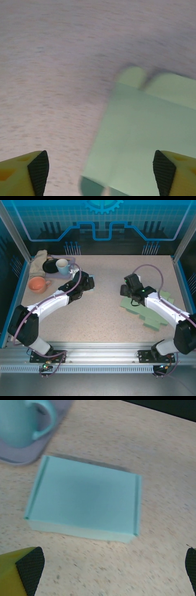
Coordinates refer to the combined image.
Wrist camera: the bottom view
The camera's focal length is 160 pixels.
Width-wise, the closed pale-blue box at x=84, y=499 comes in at 0.155 meters.
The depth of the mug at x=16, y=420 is 0.220 meters.
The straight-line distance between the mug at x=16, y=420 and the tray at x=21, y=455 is 0.066 meters.
